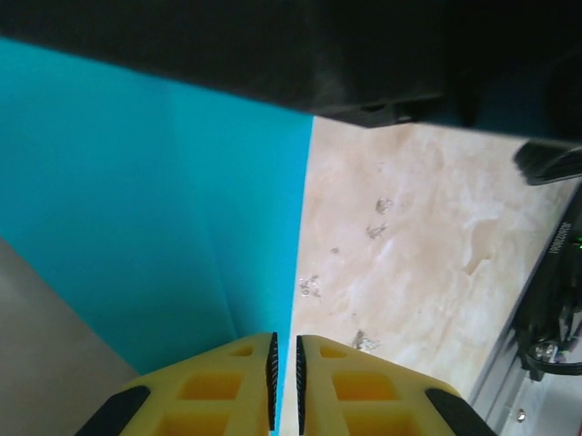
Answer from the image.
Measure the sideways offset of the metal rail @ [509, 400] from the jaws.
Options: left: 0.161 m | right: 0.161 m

right: 0.161 m

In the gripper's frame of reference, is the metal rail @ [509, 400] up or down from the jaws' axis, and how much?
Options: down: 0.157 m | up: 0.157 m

down: 0.157 m

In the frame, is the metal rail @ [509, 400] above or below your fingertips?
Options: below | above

below

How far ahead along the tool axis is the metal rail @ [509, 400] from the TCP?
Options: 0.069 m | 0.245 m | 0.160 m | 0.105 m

0.105 m

